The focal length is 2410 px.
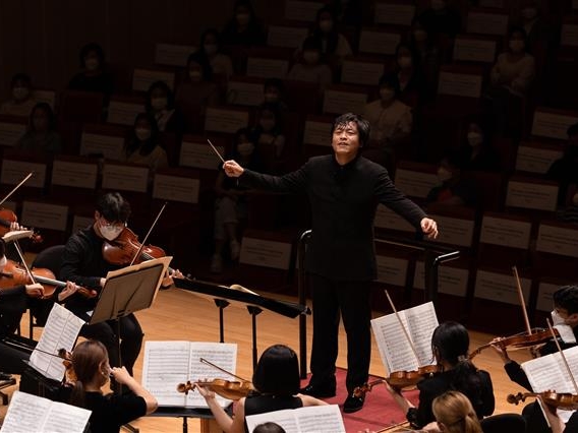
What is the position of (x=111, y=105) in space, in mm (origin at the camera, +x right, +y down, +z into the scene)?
(-1283, -805, 17411)

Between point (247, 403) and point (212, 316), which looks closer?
point (247, 403)

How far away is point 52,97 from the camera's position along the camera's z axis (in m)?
18.0

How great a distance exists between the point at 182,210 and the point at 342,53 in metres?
2.93

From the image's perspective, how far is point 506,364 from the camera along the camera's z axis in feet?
28.7

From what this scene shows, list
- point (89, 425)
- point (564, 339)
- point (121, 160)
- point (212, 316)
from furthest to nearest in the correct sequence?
point (121, 160) → point (212, 316) → point (564, 339) → point (89, 425)

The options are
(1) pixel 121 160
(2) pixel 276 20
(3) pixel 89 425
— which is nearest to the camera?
(3) pixel 89 425

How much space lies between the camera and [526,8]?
58.4 feet

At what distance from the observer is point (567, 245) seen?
1359 centimetres

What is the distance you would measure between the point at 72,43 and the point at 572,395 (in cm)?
1250

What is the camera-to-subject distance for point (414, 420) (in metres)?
8.08

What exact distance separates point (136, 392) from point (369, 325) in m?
2.12

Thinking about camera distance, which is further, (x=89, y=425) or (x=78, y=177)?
(x=78, y=177)

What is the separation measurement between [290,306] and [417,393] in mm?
1518

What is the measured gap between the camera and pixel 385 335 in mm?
9218

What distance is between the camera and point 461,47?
1746cm

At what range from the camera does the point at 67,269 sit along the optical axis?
1022 cm

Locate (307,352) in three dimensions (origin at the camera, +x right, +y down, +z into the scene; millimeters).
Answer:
(96, 695, 12320)

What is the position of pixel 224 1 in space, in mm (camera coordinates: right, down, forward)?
(-567, -1888, 21143)

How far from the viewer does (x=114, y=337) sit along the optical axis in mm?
10331

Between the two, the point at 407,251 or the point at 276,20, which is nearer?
the point at 407,251

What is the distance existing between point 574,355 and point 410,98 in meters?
7.91

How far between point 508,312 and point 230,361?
530 centimetres
